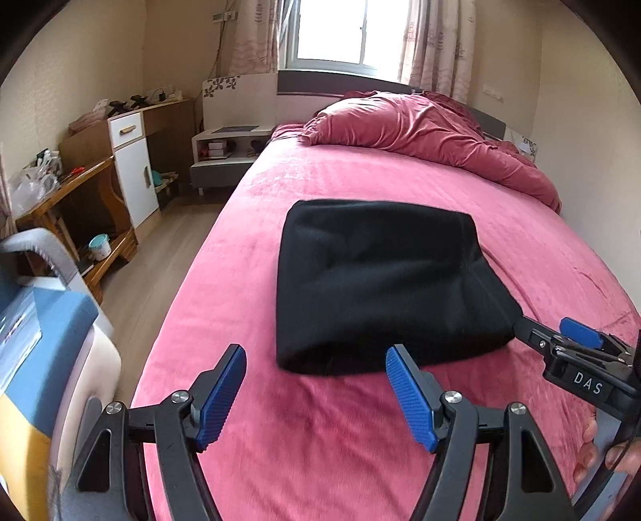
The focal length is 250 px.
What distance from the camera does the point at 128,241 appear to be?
37.52 inches

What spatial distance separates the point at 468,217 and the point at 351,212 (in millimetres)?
177

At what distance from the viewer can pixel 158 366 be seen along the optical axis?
8.52 inches

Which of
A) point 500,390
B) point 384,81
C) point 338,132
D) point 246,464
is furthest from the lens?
point 384,81

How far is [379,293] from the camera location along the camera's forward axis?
0.712 ft

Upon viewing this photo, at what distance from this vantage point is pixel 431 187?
24.78 inches

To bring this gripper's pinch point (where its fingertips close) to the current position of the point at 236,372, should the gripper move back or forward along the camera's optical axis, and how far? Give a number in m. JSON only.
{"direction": "back", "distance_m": 0.029}

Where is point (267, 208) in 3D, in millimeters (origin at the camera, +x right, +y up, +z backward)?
(-92, 138, -460)

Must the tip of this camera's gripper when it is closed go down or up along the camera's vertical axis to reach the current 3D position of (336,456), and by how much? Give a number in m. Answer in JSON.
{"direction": "down", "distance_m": 0.114}

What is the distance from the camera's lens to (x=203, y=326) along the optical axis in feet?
0.853

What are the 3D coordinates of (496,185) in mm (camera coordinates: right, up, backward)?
(875, 451, -875)

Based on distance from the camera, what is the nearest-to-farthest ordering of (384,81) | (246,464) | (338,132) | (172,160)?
1. (246,464)
2. (338,132)
3. (384,81)
4. (172,160)

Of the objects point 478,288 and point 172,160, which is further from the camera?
point 172,160

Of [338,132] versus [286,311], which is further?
[338,132]

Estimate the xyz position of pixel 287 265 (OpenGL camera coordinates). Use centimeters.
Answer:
(-2.7, 1.4, -24.6)

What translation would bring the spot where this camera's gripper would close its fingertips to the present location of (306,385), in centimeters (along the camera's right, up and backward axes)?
(-0.7, -6.5, -8.7)

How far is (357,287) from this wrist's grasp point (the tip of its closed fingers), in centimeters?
10.2

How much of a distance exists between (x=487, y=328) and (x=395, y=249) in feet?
0.444

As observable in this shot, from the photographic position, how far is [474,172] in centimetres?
89.8

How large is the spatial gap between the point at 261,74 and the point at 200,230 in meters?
1.107

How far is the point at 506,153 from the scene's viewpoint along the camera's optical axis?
3.117ft

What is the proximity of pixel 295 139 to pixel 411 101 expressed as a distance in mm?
618

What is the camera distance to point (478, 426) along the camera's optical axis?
0.055 meters

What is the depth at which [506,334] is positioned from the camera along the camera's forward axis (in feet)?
0.603

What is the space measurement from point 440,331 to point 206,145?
1.687m

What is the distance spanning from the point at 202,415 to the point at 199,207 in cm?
159.4

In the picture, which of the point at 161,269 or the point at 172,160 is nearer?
the point at 161,269
